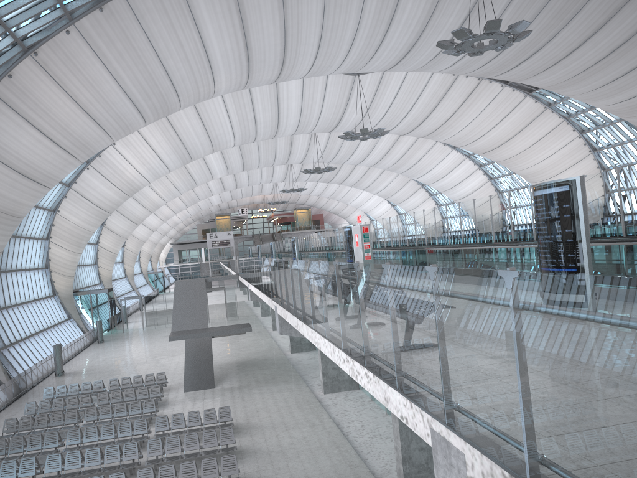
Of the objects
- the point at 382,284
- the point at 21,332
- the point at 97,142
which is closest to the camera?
the point at 382,284

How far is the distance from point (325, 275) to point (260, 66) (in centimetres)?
2497

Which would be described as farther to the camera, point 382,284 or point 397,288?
point 382,284

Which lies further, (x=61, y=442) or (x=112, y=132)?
(x=112, y=132)

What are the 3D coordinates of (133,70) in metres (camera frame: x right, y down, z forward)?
(-8.61, -7.83, 25.67)

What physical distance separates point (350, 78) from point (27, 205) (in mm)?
25477

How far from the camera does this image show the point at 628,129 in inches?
1747

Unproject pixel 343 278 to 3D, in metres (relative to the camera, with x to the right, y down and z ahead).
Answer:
(0.27, 0.44, 6.16)

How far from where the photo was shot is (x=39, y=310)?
3908cm

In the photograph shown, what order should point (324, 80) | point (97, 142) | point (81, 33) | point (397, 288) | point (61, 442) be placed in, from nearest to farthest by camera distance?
point (397, 288) < point (61, 442) < point (81, 33) < point (97, 142) < point (324, 80)

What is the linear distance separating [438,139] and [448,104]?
7.19 meters

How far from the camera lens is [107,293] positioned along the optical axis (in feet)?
164

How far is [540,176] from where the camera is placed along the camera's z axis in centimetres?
5415

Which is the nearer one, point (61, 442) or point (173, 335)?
point (61, 442)

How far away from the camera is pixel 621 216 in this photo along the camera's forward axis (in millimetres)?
10379

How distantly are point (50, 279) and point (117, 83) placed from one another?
940 inches

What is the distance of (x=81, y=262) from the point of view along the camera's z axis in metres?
54.7

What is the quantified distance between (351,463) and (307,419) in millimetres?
4549

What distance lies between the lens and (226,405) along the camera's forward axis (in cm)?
2285

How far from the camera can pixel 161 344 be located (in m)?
41.0

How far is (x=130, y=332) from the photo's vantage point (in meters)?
49.6

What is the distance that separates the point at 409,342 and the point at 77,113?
2578 cm

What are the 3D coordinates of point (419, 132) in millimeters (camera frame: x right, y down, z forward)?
(9650, -10185, 52663)
